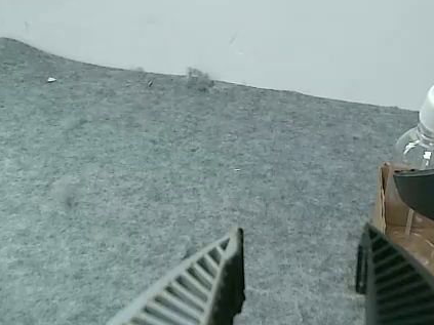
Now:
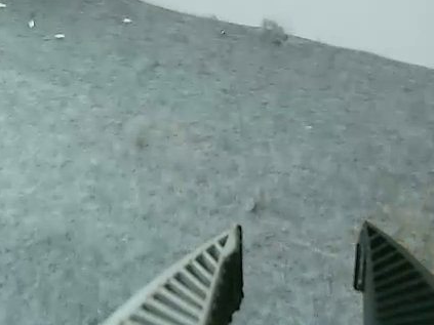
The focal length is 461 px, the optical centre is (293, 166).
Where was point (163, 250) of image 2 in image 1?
[96, 307]
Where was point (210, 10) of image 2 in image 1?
[137, 63]
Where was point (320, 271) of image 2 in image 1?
[253, 308]
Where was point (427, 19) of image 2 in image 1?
[341, 59]
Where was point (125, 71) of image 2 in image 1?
[51, 130]
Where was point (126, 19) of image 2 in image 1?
[51, 78]
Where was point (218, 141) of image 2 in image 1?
[148, 192]
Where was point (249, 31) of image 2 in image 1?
[176, 80]
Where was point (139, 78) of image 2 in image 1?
[65, 136]
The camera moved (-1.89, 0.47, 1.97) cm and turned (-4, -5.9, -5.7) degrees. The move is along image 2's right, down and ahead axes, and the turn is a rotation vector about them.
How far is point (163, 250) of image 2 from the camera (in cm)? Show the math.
In image 1: (96, 307)
Lens distortion: small
Without the rotation = (96, 307) rotated by (4, 5.9, 5.7) degrees = (142, 251)
Disparity in x = 142 - 163 = -21 px
Pixels from centre = 142 - 293 = -151 px
Depth = (focal length * move right - pixels from centre * move ahead) / disparity = (461 * (-1.89) - (-151) * 1.97) / (-21) = (-871.29 - (-297.47)) / (-21) = -573.82 / (-21) = 27.3 cm
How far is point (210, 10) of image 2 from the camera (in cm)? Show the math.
In image 1: (137, 63)
Lens distortion: small
Without the rotation = (137, 63) rotated by (4, 5.9, 5.7) degrees = (198, 19)
Disparity in x = 198 - 210 = -12 px
Pixels from centre = 198 - 293 = -95 px
Depth = (focal length * move right - pixels from centre * move ahead) / disparity = (461 * (-1.89) - (-95) * 1.97) / (-12) = (-871.29 - (-187.15)) / (-12) = -684.14 / (-12) = 57.0 cm
